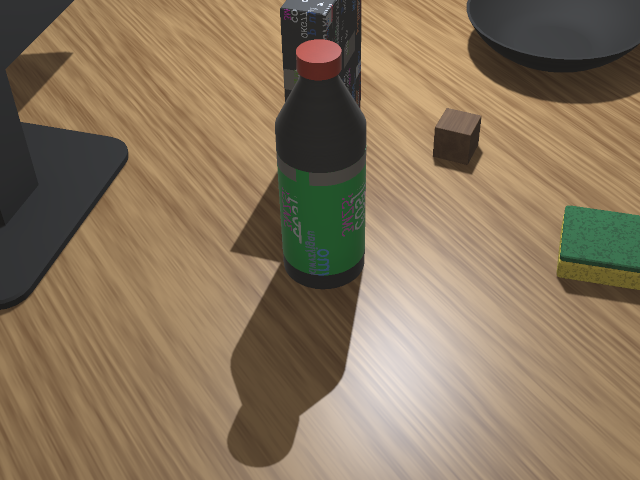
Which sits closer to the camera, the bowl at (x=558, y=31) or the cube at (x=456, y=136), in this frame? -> cube
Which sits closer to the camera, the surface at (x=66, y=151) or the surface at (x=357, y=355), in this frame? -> surface at (x=357, y=355)
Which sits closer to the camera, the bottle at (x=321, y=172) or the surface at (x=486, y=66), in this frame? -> bottle at (x=321, y=172)
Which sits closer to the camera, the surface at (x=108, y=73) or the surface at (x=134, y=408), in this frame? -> surface at (x=134, y=408)
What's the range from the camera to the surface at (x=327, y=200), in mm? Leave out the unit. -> 657
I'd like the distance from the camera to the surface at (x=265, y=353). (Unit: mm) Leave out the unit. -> 670
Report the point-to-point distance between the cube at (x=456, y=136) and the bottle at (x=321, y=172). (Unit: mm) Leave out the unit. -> 213
